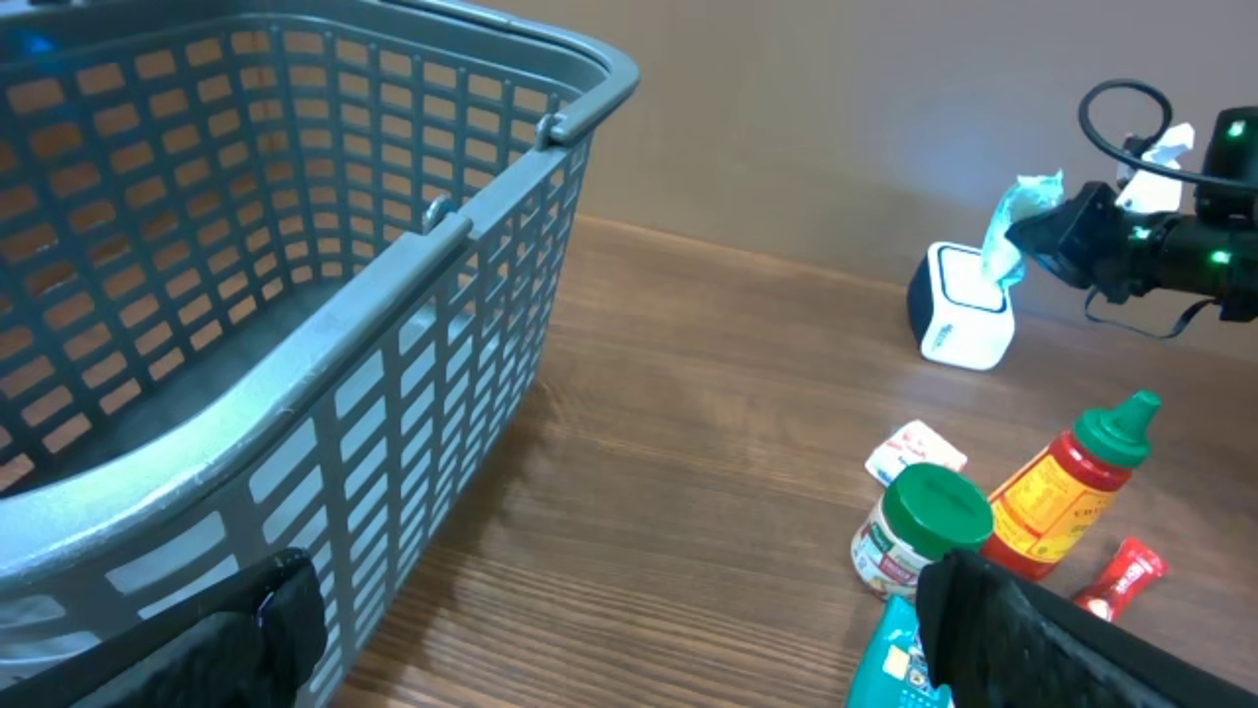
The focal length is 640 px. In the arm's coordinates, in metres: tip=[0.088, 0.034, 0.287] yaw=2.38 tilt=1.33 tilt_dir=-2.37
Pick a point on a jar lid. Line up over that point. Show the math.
Jar lid: at (936, 510)
Going straight down, the gripper lands: below the picture
Offset right in the picture ≈ 0.241 m
Offset up in the picture ≈ 0.204 m
Picture right, in the arm's axes = (cos(yaw), sin(yaw)) = (cos(2.38), sin(2.38)) = (-0.724, 0.690)
Picture up, in the arm's axes = (-sin(yaw), cos(yaw)) = (-0.690, -0.724)
Move = offset right · picture right + offset up · picture up = 0.241 · (-0.724, 0.690) + 0.204 · (-0.690, -0.724) = (-0.315, 0.019) m
New position = tip + move = (0.088, 0.034) + (-0.315, 0.019) = (-0.227, 0.053) m
Length of the move = √((-0.315)² + 0.019²) = 0.316 m
Lined up before the move (within 0.02 m)? 0.316 ≥ 0.02, so no
